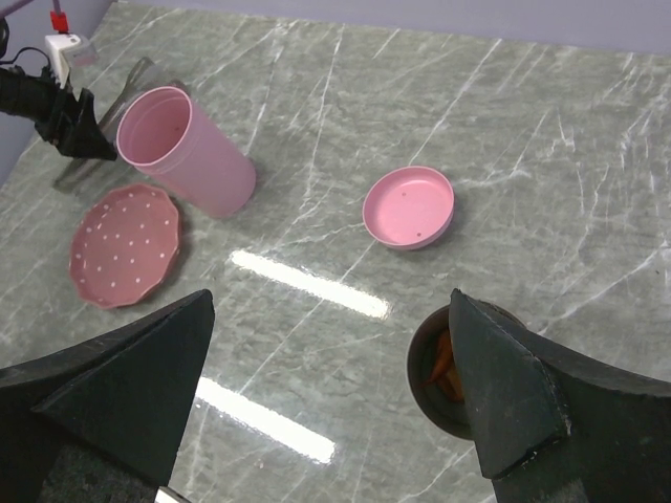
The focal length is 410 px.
How far does the pink cup at (215, 167) lie from the point of view of this shot?
Somewhere near 516 millimetres.
Compared with the jaws, is the pink cup at (215, 167) on the left or the right?
Left, as far as I can tell.
